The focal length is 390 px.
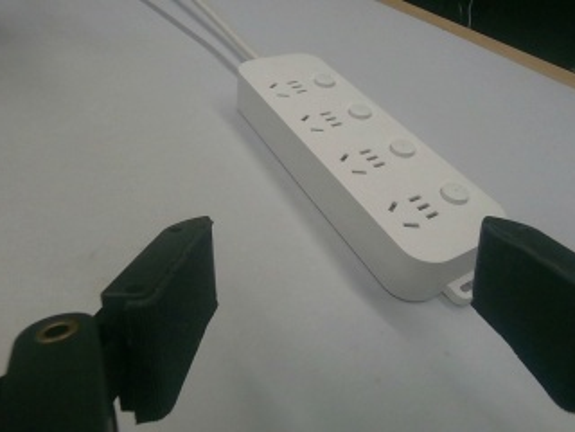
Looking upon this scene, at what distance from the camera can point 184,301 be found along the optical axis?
0.077m

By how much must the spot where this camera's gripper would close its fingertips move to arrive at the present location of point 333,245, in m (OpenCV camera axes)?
(0.012, 0.010, 0.099)

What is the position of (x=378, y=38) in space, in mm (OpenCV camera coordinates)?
(99, -192, 419)

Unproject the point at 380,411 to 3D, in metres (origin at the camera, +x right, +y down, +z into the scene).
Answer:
(0.037, 0.078, 0.153)

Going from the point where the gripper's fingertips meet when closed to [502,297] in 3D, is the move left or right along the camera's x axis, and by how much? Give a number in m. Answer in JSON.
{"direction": "right", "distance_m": 0.036}

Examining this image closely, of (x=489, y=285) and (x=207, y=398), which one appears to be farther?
(x=207, y=398)

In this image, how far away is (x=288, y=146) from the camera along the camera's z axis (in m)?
0.238

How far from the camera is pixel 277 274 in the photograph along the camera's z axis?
0.195m

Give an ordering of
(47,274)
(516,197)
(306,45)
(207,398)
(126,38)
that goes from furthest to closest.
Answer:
(306,45) → (126,38) → (516,197) → (47,274) → (207,398)

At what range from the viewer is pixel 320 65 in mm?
288

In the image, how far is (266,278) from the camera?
0.632 feet

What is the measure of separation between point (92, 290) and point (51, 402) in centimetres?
14.4

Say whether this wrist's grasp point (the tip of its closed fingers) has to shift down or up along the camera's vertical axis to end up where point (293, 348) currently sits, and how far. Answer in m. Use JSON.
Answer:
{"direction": "down", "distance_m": 0.051}

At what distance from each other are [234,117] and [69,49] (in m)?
0.167

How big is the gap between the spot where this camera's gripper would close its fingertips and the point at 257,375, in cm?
7.9

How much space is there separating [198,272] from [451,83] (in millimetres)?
356

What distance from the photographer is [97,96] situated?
289 mm

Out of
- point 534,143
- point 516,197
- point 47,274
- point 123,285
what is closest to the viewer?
point 123,285

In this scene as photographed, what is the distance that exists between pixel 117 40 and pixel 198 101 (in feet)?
0.407

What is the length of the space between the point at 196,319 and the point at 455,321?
0.478 feet

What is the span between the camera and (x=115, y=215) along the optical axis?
0.212m

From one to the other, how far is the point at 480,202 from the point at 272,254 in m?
0.110

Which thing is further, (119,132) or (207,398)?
(119,132)

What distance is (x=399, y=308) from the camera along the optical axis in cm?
18.7

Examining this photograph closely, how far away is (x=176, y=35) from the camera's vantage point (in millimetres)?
375

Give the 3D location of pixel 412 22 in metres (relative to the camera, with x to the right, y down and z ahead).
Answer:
(0.153, -0.236, 0.469)

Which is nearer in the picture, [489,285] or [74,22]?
[489,285]
